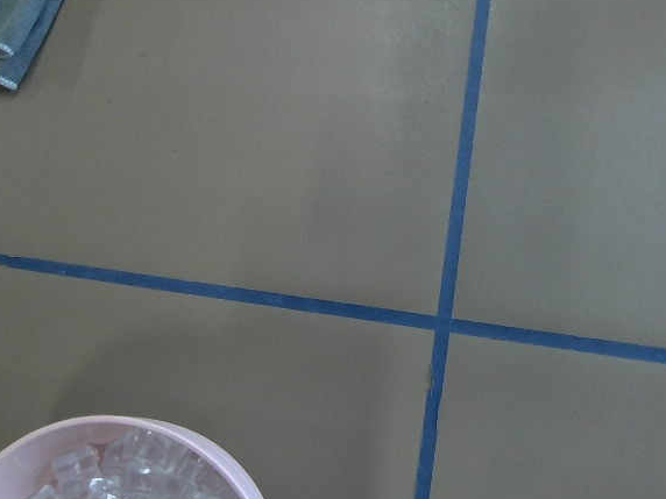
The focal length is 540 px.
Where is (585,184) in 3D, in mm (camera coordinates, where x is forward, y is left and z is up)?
(377, -178, 46)

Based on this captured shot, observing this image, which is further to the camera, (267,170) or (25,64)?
(25,64)

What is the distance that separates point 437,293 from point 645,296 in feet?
0.46

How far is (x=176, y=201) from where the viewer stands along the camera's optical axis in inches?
16.29

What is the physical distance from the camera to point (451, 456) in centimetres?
36.4

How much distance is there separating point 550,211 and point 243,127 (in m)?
0.23

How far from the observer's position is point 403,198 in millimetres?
392

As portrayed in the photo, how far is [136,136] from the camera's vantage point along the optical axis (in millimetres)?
426

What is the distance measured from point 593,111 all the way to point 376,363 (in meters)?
0.24

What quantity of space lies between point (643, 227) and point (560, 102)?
10.5cm

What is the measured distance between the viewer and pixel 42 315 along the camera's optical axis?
41.5 cm

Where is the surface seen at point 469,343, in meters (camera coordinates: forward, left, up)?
(0.372, -0.095, -0.065)

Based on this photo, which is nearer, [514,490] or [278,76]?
[514,490]

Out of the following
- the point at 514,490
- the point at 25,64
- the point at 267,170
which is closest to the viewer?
the point at 514,490

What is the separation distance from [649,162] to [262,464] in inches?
13.53

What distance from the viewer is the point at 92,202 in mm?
423

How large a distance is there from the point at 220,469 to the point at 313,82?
27.9 centimetres

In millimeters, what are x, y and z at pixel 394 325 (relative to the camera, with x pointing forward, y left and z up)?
(381, -43, -53)

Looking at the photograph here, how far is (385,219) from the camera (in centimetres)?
39.1

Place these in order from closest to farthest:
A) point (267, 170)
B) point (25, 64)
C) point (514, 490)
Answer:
1. point (514, 490)
2. point (267, 170)
3. point (25, 64)

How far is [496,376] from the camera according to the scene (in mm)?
368

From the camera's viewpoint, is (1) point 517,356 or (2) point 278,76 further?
(2) point 278,76

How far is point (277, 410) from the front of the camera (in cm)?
38.3
